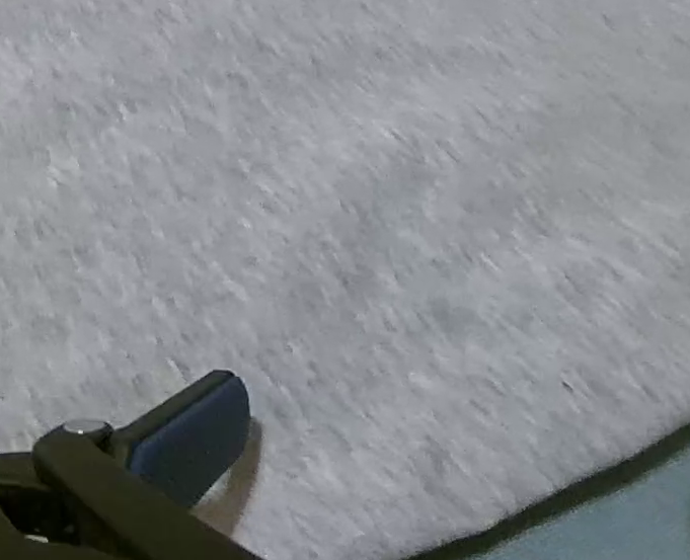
Input: camera to the spot at [354, 125] distance pls
I need it in mm.
Output: 207
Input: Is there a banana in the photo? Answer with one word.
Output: No
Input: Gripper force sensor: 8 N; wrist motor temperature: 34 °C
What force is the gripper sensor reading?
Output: The gripper force sensor reads 8 N.
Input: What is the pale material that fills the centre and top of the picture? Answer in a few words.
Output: Fuzzy grey fabric
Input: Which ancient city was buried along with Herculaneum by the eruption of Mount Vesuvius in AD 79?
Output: Pompeii was buried by the eruption of Mount Vesuvius in AD 79.
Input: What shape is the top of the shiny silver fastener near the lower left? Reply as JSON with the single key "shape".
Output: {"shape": "round"}
